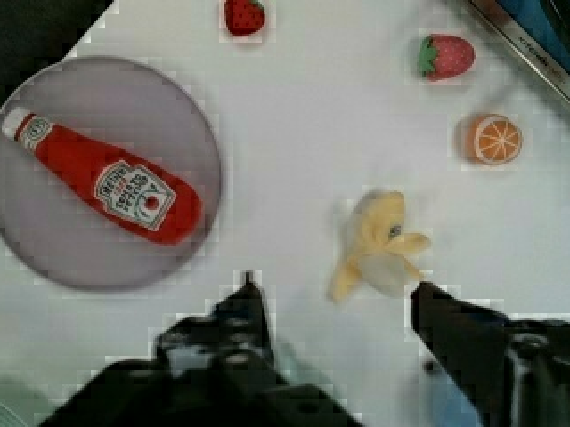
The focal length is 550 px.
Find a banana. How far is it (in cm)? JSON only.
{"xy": [380, 248], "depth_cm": 60.3}
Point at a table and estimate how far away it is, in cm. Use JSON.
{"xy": [294, 132], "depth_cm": 60.1}
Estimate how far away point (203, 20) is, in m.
0.594
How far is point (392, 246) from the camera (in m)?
0.606
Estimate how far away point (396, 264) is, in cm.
60.2
